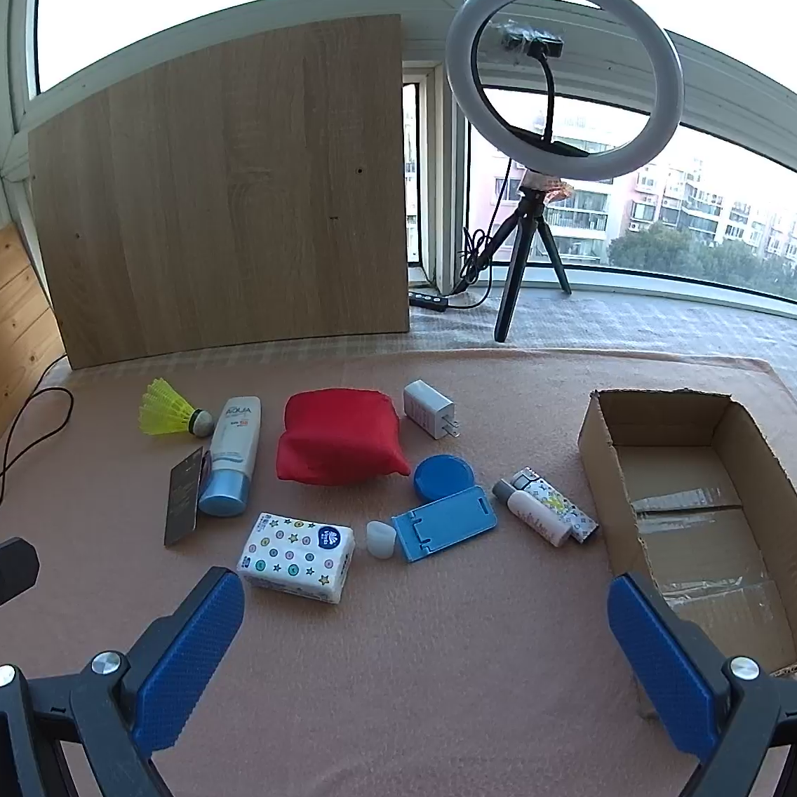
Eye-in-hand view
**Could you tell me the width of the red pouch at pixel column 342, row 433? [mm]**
about 95 mm

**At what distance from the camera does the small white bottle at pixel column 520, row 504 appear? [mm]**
about 331 mm

